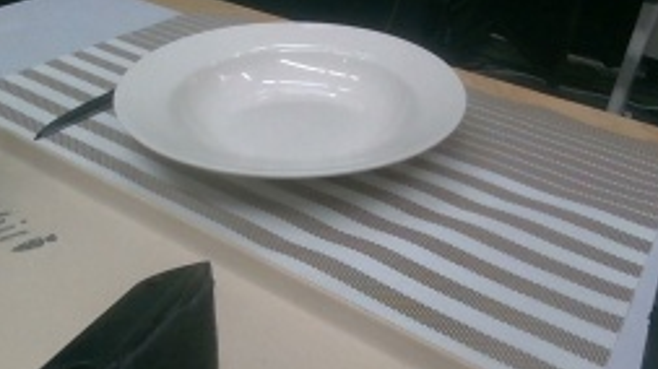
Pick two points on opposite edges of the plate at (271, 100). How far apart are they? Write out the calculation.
True size ≈ 20.6 cm
Edge pixels: (115, 100), (464, 100)
Apparent size = 464 - 115 = 349 px
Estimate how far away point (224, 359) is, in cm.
23.2
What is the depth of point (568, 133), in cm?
39.9
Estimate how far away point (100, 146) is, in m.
0.352
